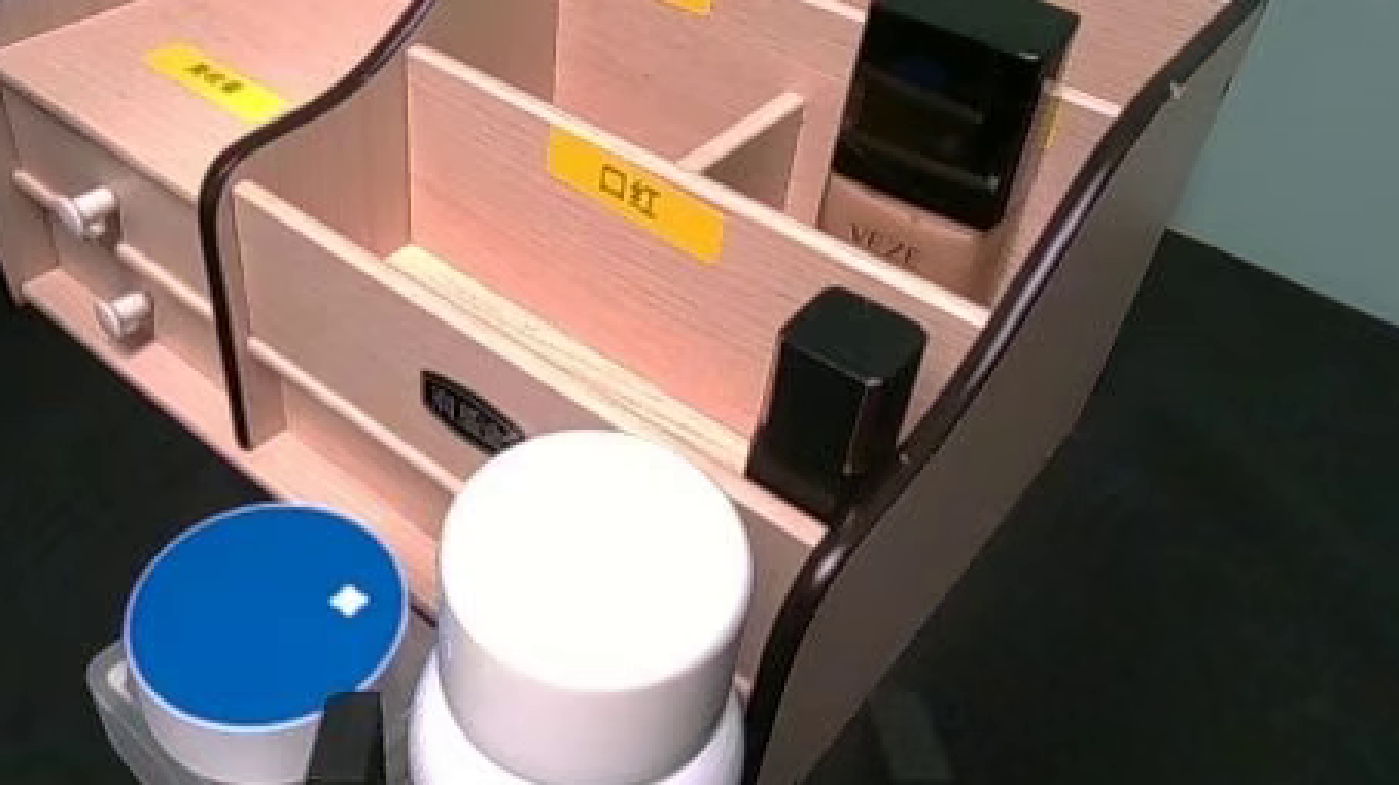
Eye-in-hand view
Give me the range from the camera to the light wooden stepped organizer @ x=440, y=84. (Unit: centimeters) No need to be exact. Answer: 30 centimeters
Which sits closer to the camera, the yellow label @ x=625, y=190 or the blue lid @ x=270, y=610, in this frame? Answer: The blue lid
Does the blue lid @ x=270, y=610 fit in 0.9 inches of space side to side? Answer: No
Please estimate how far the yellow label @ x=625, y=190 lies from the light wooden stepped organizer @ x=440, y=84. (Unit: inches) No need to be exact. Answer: 2 inches
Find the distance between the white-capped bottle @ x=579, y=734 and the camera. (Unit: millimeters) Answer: 131 millimeters
